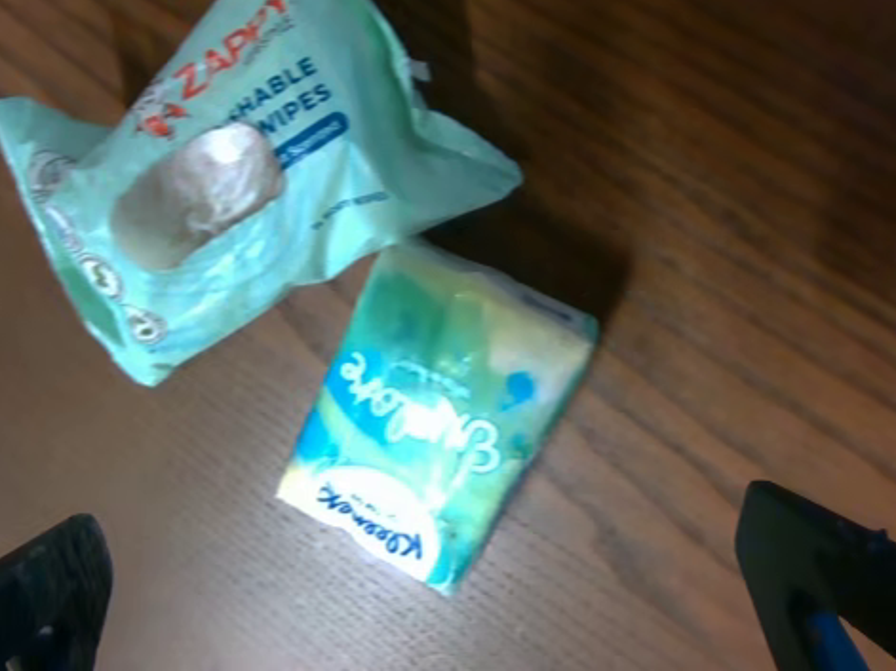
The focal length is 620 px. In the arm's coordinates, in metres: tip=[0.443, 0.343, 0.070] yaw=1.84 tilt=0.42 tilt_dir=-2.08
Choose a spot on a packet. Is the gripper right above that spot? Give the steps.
Packet: pixel (459, 364)
Going straight down, the gripper lands at: (466, 455)
Error right in the picture ≈ -0.002 m
Error up in the picture ≈ 0.020 m
Picture right, in the arm's axes = (cos(yaw), sin(yaw)) = (cos(1.84), sin(1.84)) = (-0.266, 0.964)
Picture up, in the arm's axes = (-sin(yaw), cos(yaw)) = (-0.964, -0.266)
Move = error right * picture right + error up * picture up = -0.002 * (-0.266, 0.964) + 0.020 * (-0.964, -0.266) = (-0.019, -0.007) m
Goal = tip + move = (0.443, 0.343) + (-0.019, -0.007) = (0.424, 0.336) m
Distance to move = sqrt((-0.019)^2 + (-0.007)^2) = 0.02025 m
Lined up (within 0.02 m)? 0.02025 >= 0.02, so no
